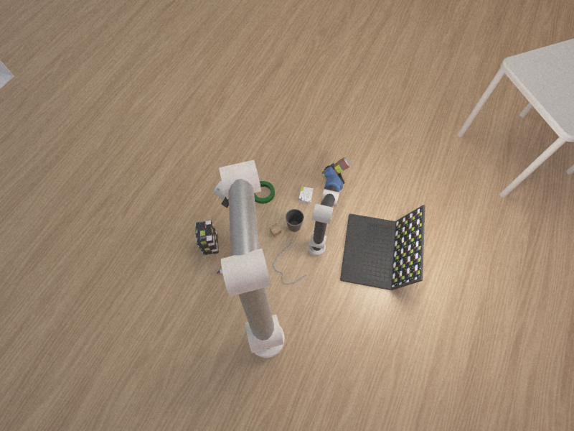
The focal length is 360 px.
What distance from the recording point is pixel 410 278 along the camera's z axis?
1408mm

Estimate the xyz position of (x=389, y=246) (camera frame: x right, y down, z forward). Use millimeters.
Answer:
(452, 135, 1602)

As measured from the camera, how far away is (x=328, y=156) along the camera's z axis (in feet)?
6.00

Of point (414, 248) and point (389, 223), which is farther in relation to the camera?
point (389, 223)

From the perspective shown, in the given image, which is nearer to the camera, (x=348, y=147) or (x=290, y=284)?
(x=290, y=284)

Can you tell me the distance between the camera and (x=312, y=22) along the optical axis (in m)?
2.27

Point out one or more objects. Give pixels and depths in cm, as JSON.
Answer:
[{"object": "cup", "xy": [294, 219], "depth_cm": 165.9}, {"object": "box", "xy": [306, 195], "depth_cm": 169.7}, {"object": "laptop", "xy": [384, 251], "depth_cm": 159.2}]

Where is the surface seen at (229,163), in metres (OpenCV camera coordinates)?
(-0.286, -0.261, 1.815)

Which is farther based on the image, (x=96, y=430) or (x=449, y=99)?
(x=449, y=99)

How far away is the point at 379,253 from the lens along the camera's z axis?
62.44 inches

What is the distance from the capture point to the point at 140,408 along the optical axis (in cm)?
134.2

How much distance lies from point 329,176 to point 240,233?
65.7 cm

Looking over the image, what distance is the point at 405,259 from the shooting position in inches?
58.49

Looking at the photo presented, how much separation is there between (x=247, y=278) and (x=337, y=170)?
2.860 feet

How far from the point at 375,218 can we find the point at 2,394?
5.403 ft

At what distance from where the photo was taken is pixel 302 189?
1.71m

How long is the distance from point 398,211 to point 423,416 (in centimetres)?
83.9

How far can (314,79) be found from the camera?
2.06m
